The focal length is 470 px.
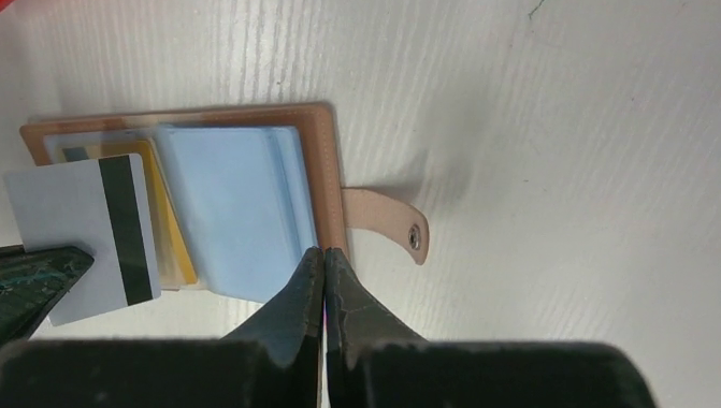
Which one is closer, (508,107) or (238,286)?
(508,107)

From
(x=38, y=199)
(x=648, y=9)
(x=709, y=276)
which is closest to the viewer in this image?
(x=648, y=9)

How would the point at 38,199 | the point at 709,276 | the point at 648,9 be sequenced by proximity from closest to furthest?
1. the point at 648,9
2. the point at 38,199
3. the point at 709,276

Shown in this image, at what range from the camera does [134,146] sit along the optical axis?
0.22 meters

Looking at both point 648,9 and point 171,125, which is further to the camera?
point 171,125

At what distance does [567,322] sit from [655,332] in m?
0.04

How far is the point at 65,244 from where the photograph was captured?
20.1cm

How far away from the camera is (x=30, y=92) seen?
0.704ft

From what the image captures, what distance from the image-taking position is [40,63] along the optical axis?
20.6 centimetres

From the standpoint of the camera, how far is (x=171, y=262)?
0.804 feet

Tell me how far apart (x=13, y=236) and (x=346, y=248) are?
8.10 inches

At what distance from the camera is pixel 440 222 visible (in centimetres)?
21.8

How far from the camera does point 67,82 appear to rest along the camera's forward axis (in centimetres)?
20.9

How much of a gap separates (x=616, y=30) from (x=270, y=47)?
128 mm

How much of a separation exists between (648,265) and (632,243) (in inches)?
0.58

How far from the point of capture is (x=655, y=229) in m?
0.20

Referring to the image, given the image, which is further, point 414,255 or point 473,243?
point 473,243

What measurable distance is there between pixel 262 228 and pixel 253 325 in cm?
13.9

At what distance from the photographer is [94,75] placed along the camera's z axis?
8.10 inches

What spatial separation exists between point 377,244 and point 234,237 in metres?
0.07

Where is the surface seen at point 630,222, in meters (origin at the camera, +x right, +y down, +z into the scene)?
(0.114, 0.008, 0.204)

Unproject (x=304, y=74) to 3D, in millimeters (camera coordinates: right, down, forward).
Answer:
(-23, -54, 192)

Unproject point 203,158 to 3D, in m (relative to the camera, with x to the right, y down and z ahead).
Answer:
(-0.072, -0.021, 0.207)
